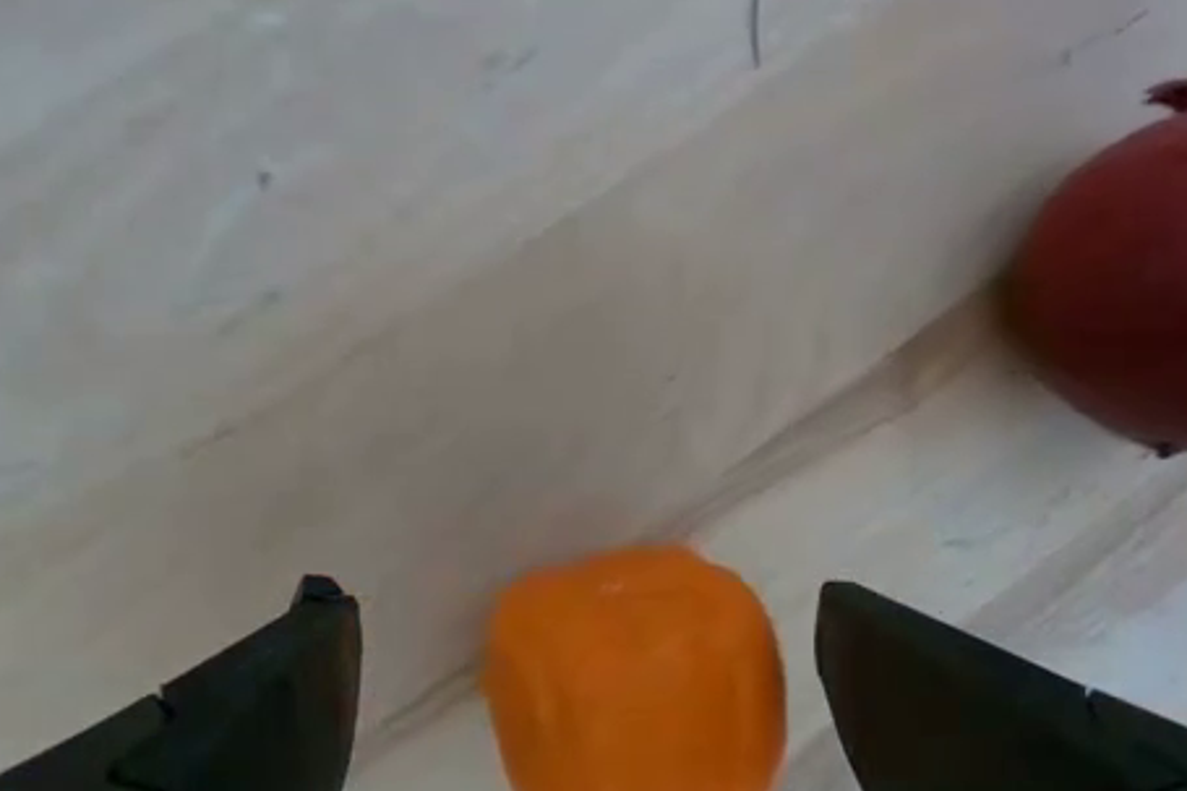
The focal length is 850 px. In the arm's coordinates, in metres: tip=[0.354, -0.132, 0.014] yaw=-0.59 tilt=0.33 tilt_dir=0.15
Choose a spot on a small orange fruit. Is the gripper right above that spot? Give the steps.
Small orange fruit: pixel (632, 648)
Spot straight below the gripper: (585, 612)
Gap right in the picture ≈ 0.004 m
Gap up in the picture ≈ -0.004 m
Picture right, in the arm's axes = (cos(yaw), sin(yaw)) = (cos(-0.59), sin(-0.59)) = (0.831, -0.556)
Picture up, in the arm's axes = (-sin(yaw), cos(yaw)) = (0.556, 0.831)
Move = gap right * picture right + gap up * picture up = 0.004 * (0.831, -0.556) + (-0.004) * (0.556, 0.831) = (0.001, -0.006) m
Target = tip + move = (0.354, -0.132) + (0.001, -0.006) = (0.355, -0.138) m
Distance to move = sqrt(0.001^2 + (-0.006)^2) = 0.006 m
Lined up (within 0.02 m)? 0.006 < 0.02, so yes
